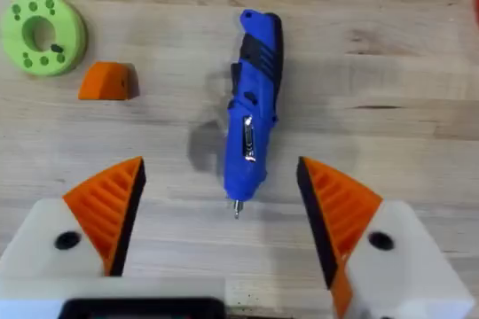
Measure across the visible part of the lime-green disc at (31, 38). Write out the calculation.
Actual span: about 9.0 cm
Edge pixels: (2, 38), (85, 38)
Span in the image = 85 - 2 = 83 px
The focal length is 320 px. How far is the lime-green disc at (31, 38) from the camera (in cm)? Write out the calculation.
Depth = focal length * actual span / span in the image = 320 * 9.0 / 83 = 34.7 cm
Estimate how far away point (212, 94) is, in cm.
37.8
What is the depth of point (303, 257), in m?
0.409
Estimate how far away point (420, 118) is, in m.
0.375
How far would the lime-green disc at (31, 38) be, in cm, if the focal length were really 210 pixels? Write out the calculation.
Depth = focal length * actual span / span in the image = 210 * 9.0 / 83 = 22.8 cm
